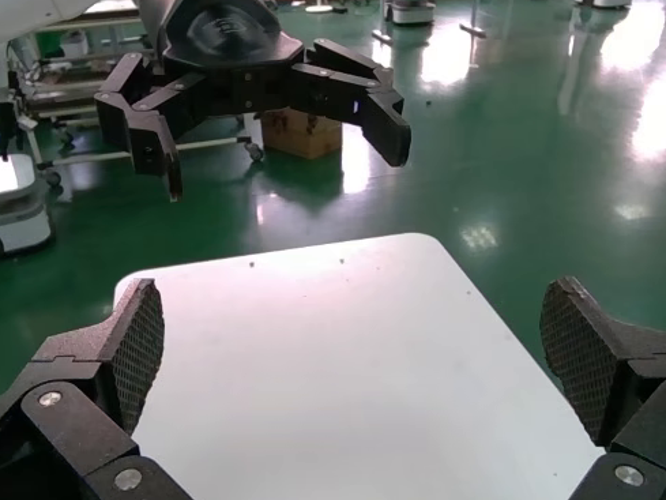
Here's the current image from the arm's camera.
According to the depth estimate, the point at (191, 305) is 868 mm from the camera.
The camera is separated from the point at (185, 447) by 657 mm.
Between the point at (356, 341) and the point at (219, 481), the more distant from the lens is the point at (356, 341).
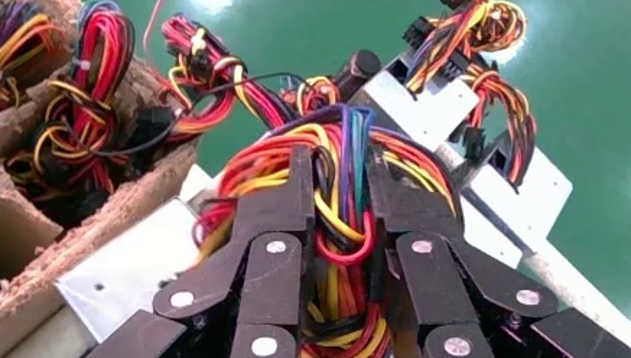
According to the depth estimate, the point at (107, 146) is 371 mm from the camera.
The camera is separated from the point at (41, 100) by 354 mm.
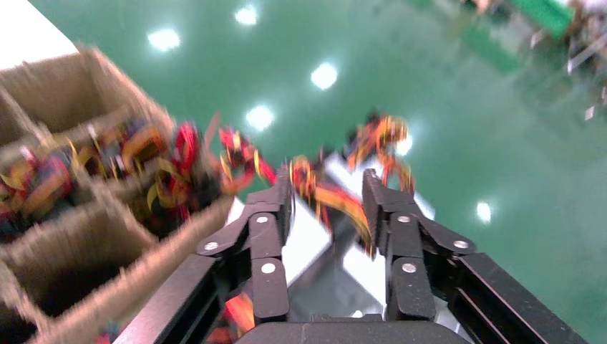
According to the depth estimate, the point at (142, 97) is 359 mm from the camera.
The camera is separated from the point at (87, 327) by 248 mm.
